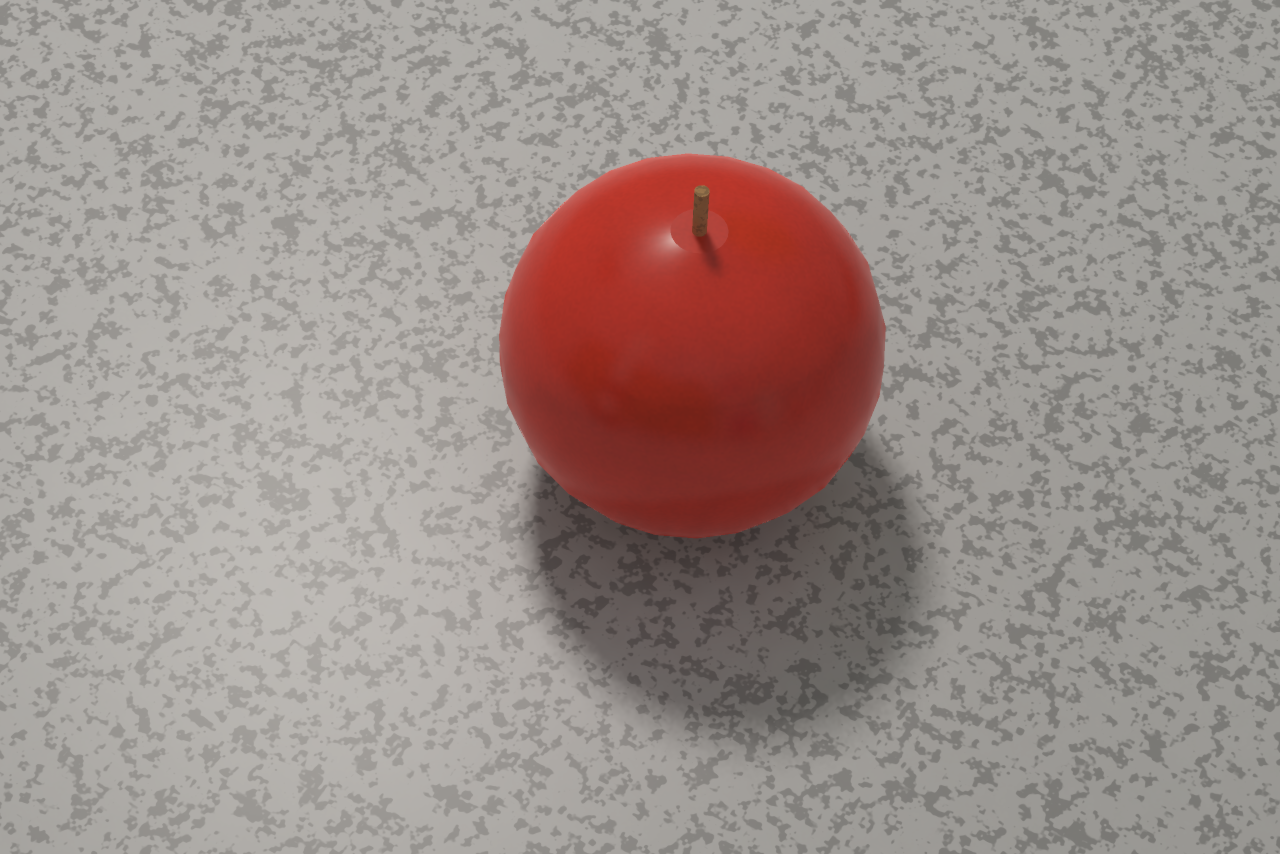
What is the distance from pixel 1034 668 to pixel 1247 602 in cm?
4.2

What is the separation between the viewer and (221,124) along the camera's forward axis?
1.918 ft

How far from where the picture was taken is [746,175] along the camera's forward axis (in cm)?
50.2

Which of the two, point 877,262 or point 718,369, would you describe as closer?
point 718,369

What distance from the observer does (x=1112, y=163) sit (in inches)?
23.00

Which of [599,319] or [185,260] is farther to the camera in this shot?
[185,260]

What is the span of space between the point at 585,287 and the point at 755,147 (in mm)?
106

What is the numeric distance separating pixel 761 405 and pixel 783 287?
0.066 ft

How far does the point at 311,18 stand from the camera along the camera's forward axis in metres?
0.602

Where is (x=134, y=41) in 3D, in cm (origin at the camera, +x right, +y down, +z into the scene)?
(-10.3, -7.9, 59.7)

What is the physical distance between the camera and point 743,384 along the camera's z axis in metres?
0.483

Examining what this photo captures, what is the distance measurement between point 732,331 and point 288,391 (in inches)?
4.04

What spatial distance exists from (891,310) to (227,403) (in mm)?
127

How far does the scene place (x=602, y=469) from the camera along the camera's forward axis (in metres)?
0.493

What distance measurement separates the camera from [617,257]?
488 millimetres

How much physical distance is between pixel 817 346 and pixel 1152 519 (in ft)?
0.274

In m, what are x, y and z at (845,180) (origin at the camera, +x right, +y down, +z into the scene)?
(0.041, -0.049, 0.580)

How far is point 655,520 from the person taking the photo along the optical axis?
50.1 cm

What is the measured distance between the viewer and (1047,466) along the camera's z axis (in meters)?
0.540

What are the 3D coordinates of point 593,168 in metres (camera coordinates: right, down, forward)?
(-0.009, -0.051, 0.580)
